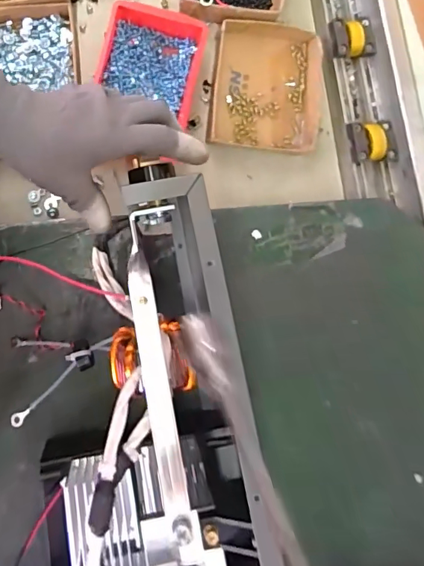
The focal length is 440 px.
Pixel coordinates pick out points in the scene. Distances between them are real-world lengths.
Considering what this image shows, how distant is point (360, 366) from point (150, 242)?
27.3 centimetres

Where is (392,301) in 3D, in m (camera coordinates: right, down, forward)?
(0.204, 0.000, 0.614)

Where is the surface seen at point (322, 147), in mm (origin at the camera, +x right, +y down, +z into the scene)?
(154, -201, 638)

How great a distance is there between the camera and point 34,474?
534 mm

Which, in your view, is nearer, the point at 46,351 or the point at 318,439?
the point at 46,351

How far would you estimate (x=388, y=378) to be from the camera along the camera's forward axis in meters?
0.602

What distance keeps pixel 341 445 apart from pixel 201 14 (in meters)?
0.543

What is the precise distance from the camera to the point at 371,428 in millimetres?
605

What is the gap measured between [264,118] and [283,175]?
84 mm

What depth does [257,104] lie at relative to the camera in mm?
603

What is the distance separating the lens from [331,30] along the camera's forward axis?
572 millimetres

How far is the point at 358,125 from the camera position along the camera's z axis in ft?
1.943

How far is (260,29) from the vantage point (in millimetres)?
583

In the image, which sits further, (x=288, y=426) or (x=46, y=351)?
(x=288, y=426)

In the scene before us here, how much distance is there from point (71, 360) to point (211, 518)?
0.589ft

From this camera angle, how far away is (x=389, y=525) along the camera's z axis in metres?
0.619

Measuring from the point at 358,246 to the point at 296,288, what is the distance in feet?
0.303

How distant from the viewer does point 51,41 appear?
51.9 centimetres

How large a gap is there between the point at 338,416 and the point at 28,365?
341mm

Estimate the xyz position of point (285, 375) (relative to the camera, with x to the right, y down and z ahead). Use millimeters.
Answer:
(72, 83, 592)
